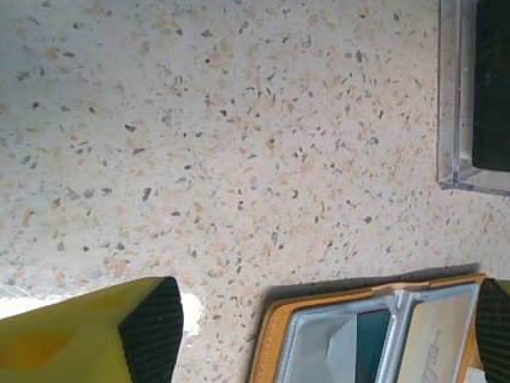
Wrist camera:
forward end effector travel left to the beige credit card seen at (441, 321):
11.3cm.
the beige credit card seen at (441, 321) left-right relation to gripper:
Right.
